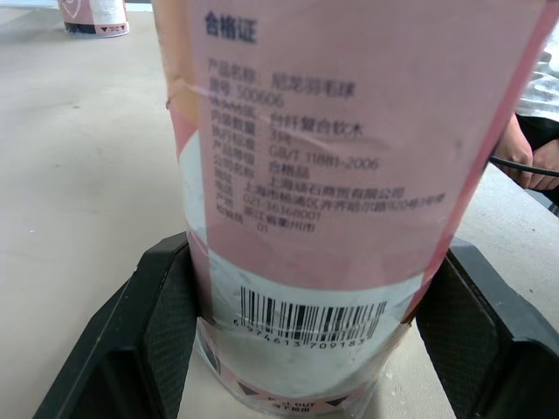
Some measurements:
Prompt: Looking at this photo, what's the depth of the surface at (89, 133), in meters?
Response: 0.203 meters

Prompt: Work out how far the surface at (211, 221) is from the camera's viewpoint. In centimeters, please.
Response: 6.1 centimeters

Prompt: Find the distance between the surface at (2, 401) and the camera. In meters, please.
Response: 0.086 meters

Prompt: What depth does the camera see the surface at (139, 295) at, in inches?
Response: 2.5 inches

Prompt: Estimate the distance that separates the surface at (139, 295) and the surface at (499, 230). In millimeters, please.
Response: 155 millimeters

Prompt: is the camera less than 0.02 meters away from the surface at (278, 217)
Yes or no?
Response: no

